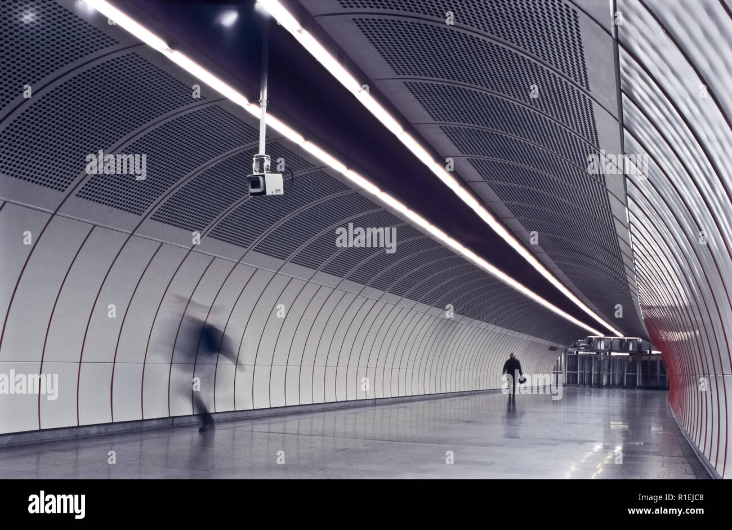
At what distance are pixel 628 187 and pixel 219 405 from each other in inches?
520

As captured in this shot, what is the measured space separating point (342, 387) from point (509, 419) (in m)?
7.15

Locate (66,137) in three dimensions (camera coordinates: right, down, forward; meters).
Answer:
(-4.98, -2.11, 12.33)

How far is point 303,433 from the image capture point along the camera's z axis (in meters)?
18.2

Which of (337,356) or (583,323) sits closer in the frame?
(337,356)

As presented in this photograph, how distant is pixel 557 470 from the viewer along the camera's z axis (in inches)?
498

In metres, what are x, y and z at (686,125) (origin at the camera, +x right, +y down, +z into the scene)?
(3.40, -1.48, 7.88)

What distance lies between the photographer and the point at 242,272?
69.1ft

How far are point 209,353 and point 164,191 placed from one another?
6367mm

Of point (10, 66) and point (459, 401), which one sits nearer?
point (10, 66)

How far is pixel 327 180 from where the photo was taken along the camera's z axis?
17.9m

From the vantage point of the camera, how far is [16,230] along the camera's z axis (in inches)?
529

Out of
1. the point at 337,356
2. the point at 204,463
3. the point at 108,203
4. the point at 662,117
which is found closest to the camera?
the point at 662,117

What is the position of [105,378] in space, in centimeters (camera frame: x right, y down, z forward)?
(-581, 252, 1652)

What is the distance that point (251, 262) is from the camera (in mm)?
21016

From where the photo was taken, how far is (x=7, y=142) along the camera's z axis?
38.4 ft

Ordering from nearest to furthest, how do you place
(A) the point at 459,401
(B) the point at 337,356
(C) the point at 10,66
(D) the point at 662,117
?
1. (D) the point at 662,117
2. (C) the point at 10,66
3. (B) the point at 337,356
4. (A) the point at 459,401

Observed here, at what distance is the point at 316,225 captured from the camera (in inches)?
829

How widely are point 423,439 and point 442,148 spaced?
695 cm

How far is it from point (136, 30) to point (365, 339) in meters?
22.8

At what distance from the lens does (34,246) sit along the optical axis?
45.9 ft

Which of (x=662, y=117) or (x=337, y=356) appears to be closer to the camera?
(x=662, y=117)

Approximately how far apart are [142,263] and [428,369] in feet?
83.0
